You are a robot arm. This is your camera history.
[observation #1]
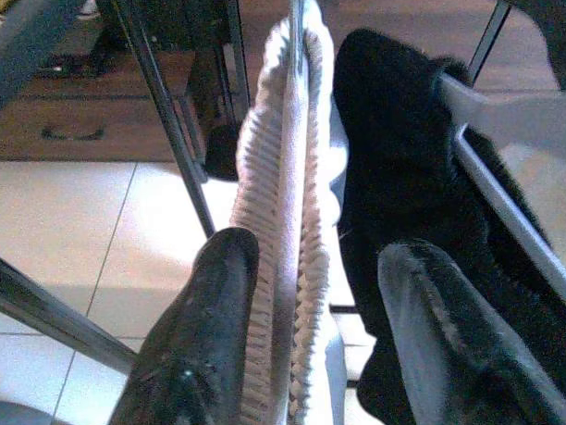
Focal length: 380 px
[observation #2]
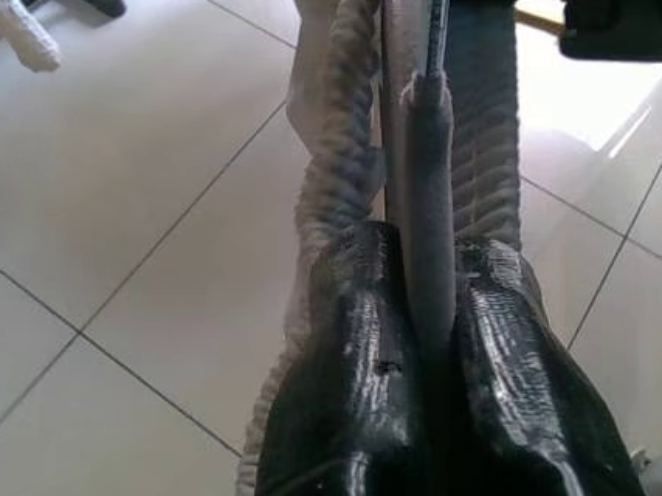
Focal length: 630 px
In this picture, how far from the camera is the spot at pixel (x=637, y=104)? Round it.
Approximately 1.06 m.
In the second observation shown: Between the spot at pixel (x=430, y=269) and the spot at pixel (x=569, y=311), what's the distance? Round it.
Approximately 0.93 m.
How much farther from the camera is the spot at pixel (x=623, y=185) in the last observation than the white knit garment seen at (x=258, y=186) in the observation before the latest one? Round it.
0.88 m.
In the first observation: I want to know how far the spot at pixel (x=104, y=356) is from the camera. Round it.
Approximately 0.35 m.
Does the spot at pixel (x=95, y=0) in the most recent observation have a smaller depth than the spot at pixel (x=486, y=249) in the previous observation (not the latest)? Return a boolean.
False
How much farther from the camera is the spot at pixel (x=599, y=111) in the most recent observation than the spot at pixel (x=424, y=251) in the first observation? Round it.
0.98 m.
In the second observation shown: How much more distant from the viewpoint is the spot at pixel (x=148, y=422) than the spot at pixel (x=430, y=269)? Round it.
Approximately 0.81 m.
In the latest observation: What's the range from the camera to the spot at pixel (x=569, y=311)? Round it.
Approximately 0.93 m.
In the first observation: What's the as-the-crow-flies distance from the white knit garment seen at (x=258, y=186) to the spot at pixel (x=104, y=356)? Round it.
Approximately 0.31 m.
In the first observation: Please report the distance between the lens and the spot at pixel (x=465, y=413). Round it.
Approximately 0.06 m.
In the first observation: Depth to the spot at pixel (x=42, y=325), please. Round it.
Approximately 0.28 m.
